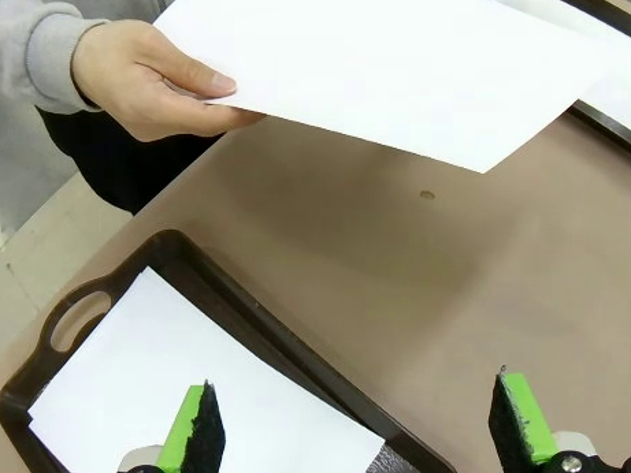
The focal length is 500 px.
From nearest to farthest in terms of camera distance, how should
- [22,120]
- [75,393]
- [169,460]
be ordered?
1. [169,460]
2. [75,393]
3. [22,120]

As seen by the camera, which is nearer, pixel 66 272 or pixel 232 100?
pixel 232 100

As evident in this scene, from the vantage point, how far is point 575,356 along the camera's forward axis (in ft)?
1.422

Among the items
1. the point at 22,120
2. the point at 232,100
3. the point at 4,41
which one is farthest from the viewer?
the point at 22,120

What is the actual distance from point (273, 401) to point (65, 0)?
478mm

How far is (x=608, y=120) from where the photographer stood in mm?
547

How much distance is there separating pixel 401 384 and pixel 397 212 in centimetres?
18.4

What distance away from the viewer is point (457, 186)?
532mm

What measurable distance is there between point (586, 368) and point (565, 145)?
27.6 cm

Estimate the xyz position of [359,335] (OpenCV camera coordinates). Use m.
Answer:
(0.041, 0.095, 0.465)

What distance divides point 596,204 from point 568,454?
50.3 centimetres

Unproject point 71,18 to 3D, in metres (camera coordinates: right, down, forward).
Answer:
(-0.191, -0.169, 0.327)

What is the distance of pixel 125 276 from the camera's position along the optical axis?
1.620ft

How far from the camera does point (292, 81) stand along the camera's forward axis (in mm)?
314

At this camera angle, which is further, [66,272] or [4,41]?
[66,272]

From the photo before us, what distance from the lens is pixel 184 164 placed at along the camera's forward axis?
82.4 centimetres

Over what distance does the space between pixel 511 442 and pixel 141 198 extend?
2.757ft

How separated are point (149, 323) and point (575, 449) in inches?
17.62

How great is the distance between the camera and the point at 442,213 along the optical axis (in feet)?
1.698

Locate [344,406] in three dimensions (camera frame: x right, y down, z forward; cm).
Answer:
(2.5, 15.3, 42.7)

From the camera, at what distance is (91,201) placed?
1642mm

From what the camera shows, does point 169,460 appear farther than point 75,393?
No

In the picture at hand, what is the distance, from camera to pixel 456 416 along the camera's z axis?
0.421m
